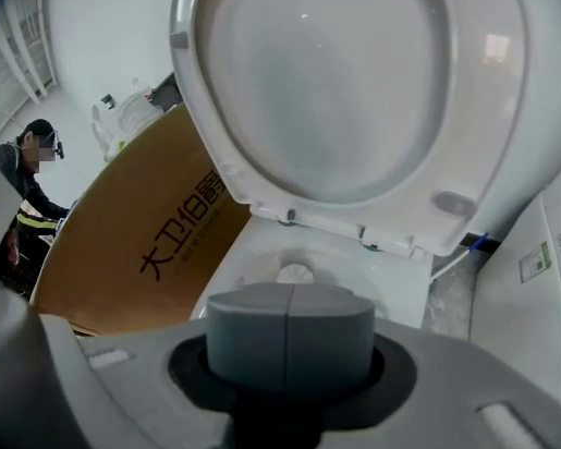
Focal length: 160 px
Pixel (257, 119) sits 18.2 centimeters from the camera.
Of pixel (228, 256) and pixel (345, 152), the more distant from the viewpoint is pixel (228, 256).
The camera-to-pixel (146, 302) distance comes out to 35.3 centimeters.
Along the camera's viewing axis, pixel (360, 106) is 11.6 centimeters out.
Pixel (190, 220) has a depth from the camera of 43.4 centimeters.
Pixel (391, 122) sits 11.0 centimeters from the camera.
